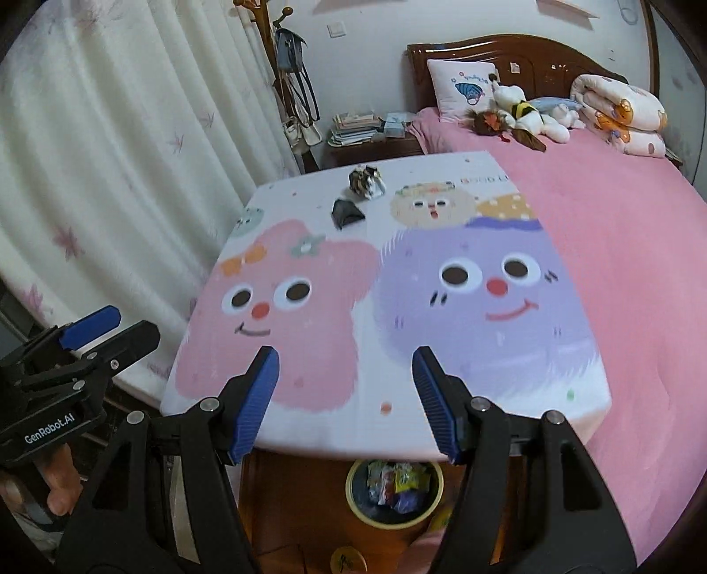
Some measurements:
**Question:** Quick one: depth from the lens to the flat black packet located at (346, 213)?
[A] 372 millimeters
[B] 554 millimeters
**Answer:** [B]

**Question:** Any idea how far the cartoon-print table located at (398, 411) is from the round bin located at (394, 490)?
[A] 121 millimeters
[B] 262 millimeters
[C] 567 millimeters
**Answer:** [C]

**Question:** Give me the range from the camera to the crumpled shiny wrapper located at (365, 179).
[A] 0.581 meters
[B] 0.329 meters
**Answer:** [A]

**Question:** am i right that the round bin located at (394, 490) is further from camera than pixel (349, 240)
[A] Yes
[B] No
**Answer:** [A]

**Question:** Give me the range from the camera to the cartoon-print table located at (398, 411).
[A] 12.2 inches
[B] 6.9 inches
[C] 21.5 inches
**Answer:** [A]

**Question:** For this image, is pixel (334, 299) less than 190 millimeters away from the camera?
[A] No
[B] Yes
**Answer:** [A]

